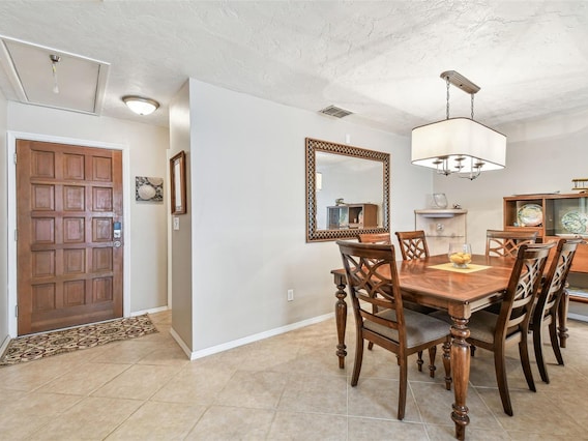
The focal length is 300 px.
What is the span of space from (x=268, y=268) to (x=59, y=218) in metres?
2.28

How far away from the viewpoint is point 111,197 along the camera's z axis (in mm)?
3535

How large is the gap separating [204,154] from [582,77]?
10.6ft

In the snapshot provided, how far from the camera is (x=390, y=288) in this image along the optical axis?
1.81 metres

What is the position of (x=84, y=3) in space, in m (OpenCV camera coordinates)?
(-1.13, -1.17, 1.67)

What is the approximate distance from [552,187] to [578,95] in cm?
112

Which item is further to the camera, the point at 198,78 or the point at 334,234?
the point at 334,234

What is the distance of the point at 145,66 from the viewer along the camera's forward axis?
233cm

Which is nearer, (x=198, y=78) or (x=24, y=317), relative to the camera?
(x=198, y=78)

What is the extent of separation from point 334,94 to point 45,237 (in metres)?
3.27

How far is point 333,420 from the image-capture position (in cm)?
176

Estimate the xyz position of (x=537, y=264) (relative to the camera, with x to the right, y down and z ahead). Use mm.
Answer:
(1528, 276, 1837)

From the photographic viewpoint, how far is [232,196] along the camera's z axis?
2.75 m

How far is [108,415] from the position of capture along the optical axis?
6.11 feet

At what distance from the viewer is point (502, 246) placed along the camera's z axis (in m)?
3.14

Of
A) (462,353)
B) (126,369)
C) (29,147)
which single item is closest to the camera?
(462,353)

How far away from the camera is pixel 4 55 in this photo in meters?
2.16

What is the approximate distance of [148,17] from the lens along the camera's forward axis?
178 centimetres

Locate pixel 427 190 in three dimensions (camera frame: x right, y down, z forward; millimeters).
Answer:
(2076, -458, 4632)

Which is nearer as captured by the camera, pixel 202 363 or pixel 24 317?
pixel 202 363

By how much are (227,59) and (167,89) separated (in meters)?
0.81

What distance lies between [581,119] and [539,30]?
7.17 ft

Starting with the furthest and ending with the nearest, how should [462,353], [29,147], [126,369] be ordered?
[29,147]
[126,369]
[462,353]
